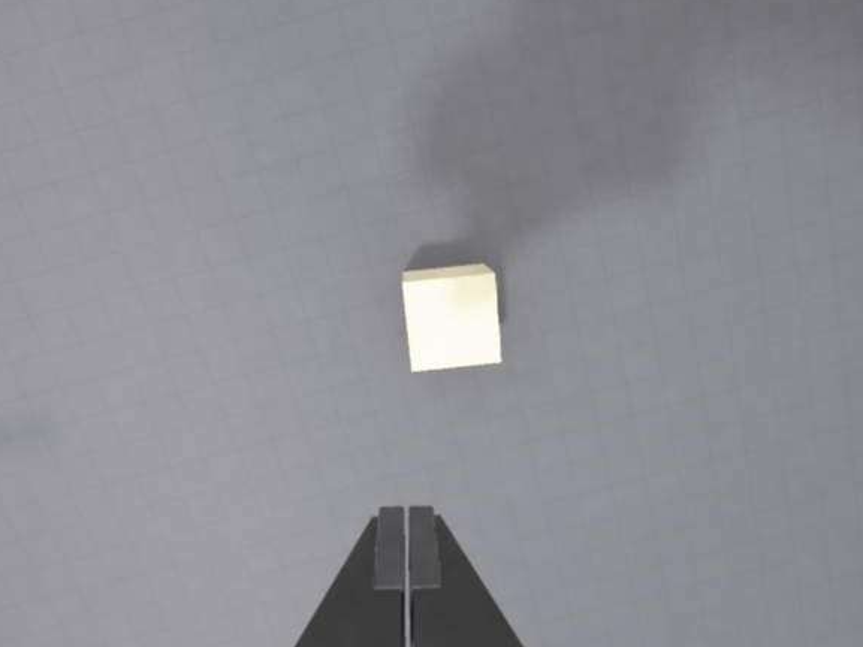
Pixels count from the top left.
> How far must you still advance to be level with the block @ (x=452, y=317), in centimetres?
9.6 cm more.
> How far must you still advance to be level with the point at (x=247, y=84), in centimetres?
12.6 cm more.
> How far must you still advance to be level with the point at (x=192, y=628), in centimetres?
13.5 cm more.
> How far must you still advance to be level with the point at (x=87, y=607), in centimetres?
13.5 cm more.
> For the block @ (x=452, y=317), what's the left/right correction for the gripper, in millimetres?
Should be 17 mm right.
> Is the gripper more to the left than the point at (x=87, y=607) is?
no
